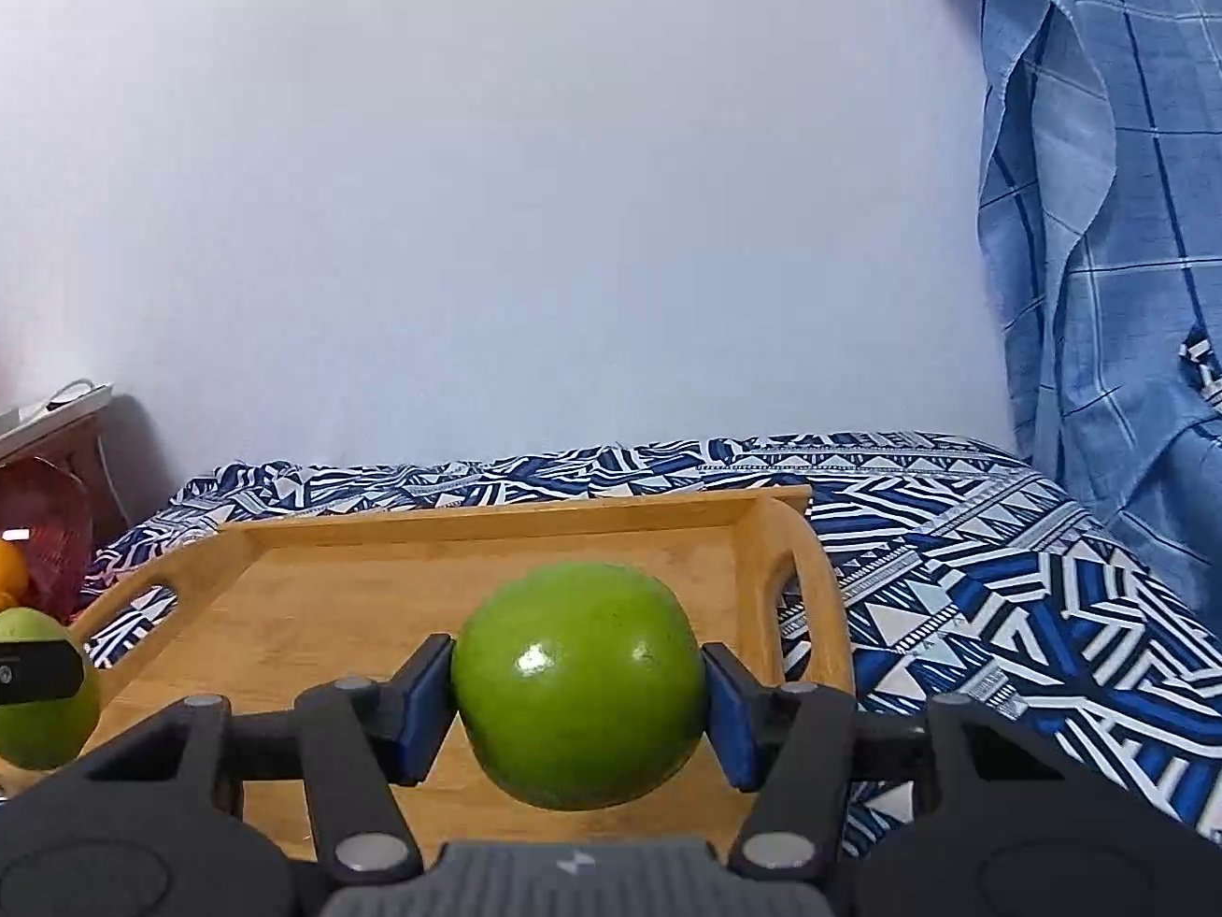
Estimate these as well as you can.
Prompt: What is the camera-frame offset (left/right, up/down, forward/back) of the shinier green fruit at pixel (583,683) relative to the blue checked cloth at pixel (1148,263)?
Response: Left by 444 mm, down by 205 mm, back by 279 mm.

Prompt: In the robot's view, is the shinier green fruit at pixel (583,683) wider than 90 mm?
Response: No.

